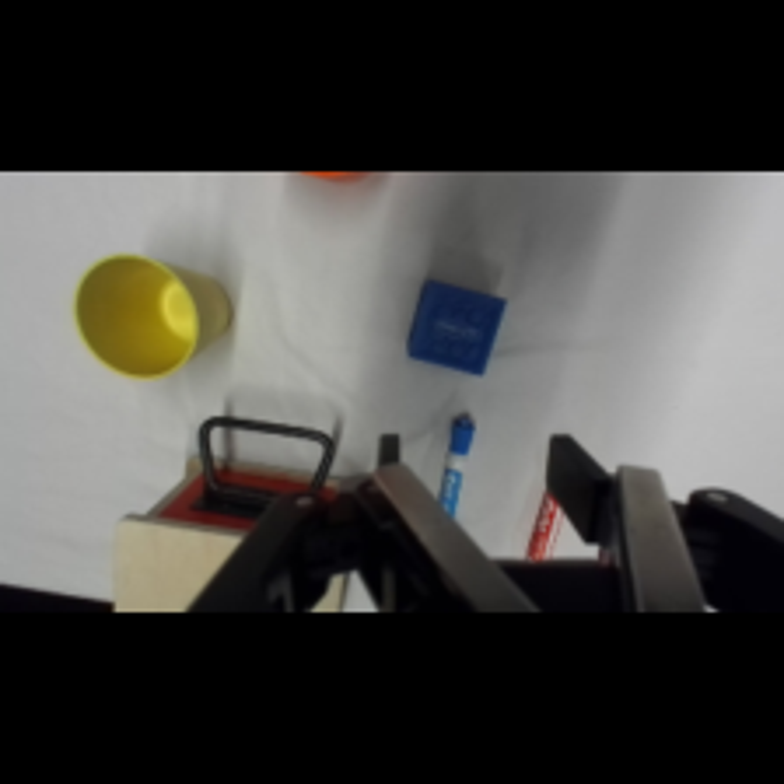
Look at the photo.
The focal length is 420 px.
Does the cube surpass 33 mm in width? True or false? true
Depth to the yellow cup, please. approximately 321 mm
